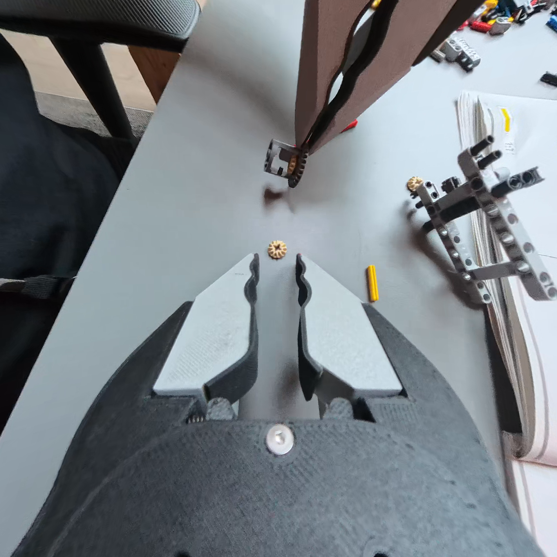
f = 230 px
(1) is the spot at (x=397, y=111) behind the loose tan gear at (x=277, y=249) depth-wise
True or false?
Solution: True
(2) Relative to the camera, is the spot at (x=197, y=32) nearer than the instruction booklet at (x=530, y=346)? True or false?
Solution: False
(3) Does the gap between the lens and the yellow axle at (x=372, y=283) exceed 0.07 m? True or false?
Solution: True
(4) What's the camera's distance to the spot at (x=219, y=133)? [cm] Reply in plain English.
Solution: From where the picture was taken, the spot at (x=219, y=133) is about 18.6 cm away.
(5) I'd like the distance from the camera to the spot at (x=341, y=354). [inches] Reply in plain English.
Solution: The spot at (x=341, y=354) appears at a camera distance of 2.9 in.
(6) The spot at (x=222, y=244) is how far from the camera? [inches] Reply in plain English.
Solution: The camera is separated from the spot at (x=222, y=244) by 6.4 in.
